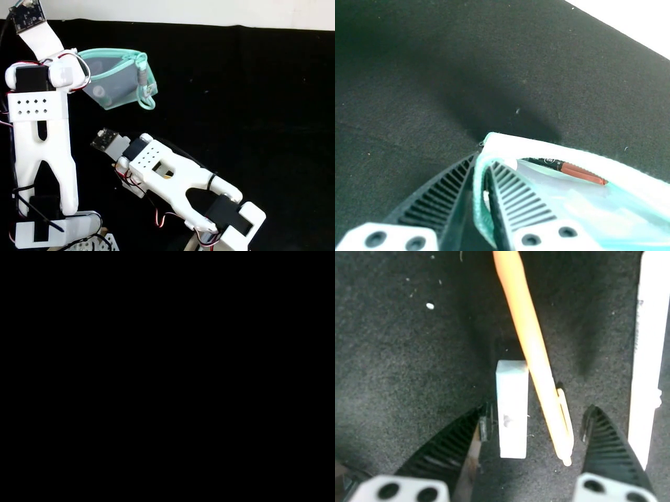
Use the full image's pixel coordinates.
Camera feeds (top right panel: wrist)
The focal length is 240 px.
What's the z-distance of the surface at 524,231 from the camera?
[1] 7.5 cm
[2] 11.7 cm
1
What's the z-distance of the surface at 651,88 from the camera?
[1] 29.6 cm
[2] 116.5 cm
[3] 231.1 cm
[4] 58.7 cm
1
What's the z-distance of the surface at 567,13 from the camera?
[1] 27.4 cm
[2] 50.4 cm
1
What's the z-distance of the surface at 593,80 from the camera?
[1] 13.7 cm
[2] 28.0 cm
2
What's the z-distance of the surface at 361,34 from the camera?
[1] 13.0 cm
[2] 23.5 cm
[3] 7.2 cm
2
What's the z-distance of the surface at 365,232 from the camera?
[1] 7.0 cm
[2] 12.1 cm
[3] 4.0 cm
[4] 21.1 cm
1
